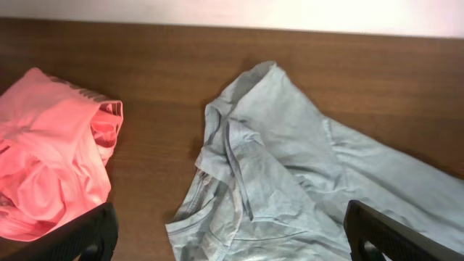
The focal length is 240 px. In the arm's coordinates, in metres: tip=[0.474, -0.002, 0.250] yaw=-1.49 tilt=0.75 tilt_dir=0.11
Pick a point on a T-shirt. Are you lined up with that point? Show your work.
T-shirt: pixel (291, 167)
Spot straight below the gripper: (236, 205)
Offset right in the picture ≈ 0.080 m
Offset up in the picture ≈ 0.054 m
Picture right, in the arm's axes = (cos(yaw), sin(yaw)) = (cos(-1.49), sin(-1.49)) = (0.081, -0.997)
Picture up, in the arm's axes = (-sin(yaw), cos(yaw)) = (0.997, 0.081)
Move = offset right × picture right + offset up × picture up = 0.080 × (0.081, -0.997) + 0.054 × (0.997, 0.081) = (0.060, -0.075) m
Goal = tip + move = (0.474, -0.002) + (0.060, -0.075) = (0.534, -0.077) m
Length of the move = √(0.060² + (-0.075)²) = 0.096 m
Lined up (within 0.02 m)? 0.096 ≥ 0.02, so no
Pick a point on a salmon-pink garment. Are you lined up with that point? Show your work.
Salmon-pink garment: pixel (43, 151)
Spot straight below the gripper: (236, 205)
Offset right in the picture ≈ -0.256 m
Offset up in the picture ≈ 0.067 m
Picture right, in the arm's axes = (cos(yaw), sin(yaw)) = (cos(-1.49), sin(-1.49)) = (0.081, -0.997)
Picture up, in the arm's axes = (-sin(yaw), cos(yaw)) = (0.997, 0.081)
Move = offset right × picture right + offset up × picture up = -0.256 × (0.081, -0.997) + 0.067 × (0.997, 0.081) = (0.046, 0.261) m
Goal = tip + move = (0.474, -0.002) + (0.046, 0.261) = (0.520, 0.259) m
Length of the move = √(0.046² + 0.261²) = 0.265 m
Lined up (within 0.02 m)? 0.265 ≥ 0.02, so no
